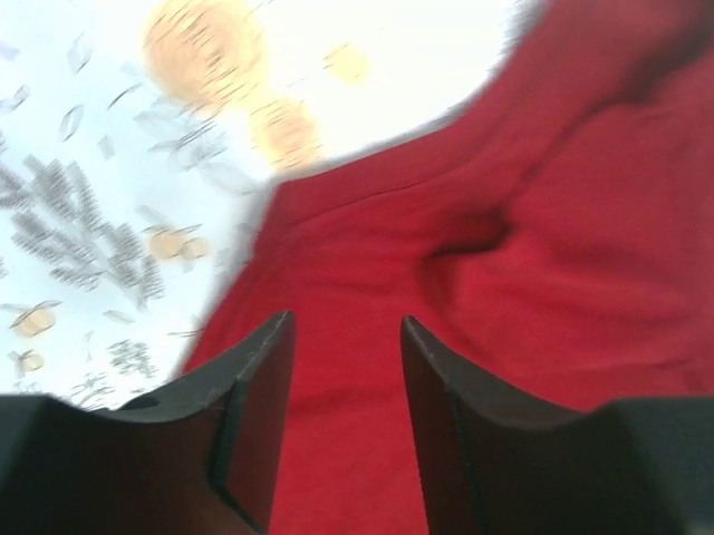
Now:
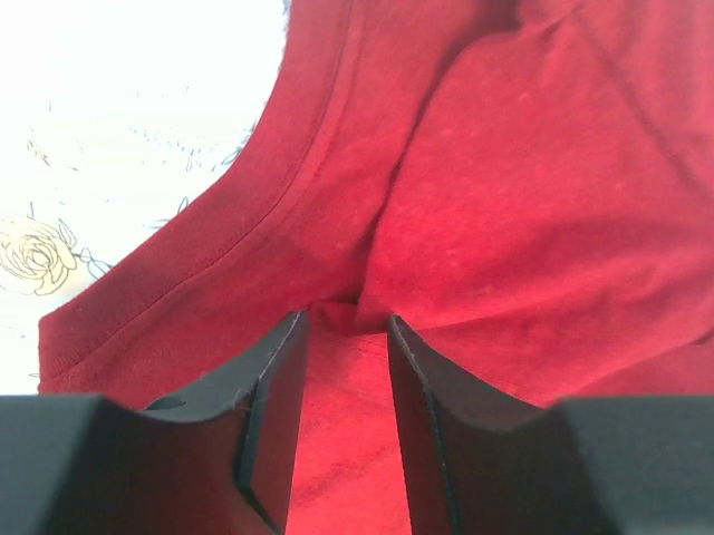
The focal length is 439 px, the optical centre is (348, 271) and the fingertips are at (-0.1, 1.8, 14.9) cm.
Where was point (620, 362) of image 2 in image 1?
[617, 361]
